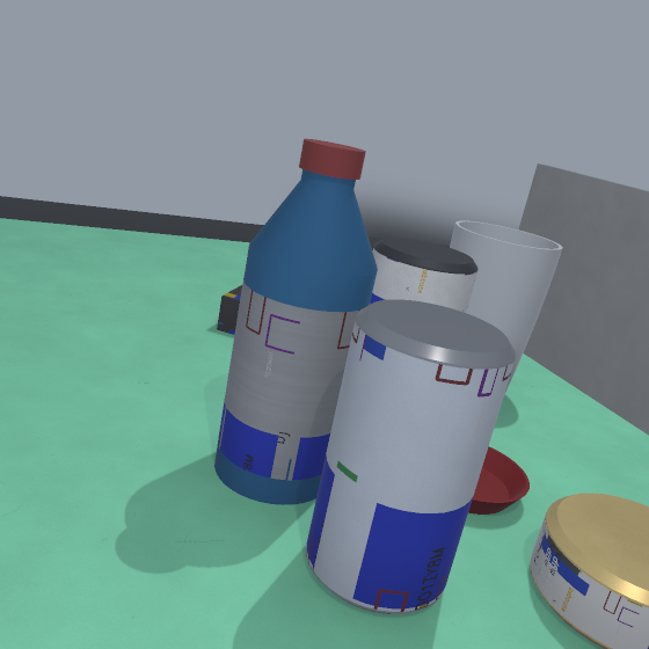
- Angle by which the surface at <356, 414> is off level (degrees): 90°
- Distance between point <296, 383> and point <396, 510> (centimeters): 8.5 centimeters
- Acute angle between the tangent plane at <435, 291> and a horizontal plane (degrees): 90°
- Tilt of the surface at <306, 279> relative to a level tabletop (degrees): 90°
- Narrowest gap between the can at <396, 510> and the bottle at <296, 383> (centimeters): 2.1 centimeters
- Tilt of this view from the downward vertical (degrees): 71°
